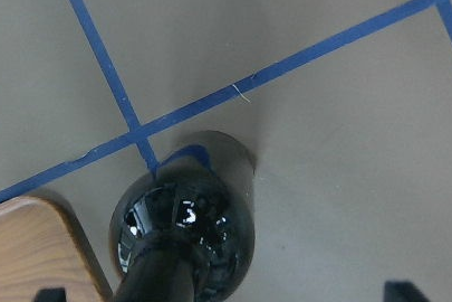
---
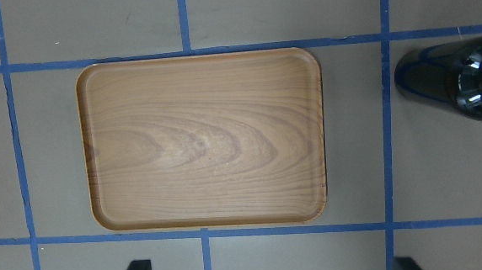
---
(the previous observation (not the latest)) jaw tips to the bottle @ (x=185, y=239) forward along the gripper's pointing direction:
6.8 cm
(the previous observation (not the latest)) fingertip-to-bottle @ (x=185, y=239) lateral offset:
1.1 cm to the left
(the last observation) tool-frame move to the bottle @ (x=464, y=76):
17.5 cm to the right / 8.3 cm up / 17.0 cm forward
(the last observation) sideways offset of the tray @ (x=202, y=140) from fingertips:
5.9 cm to the left
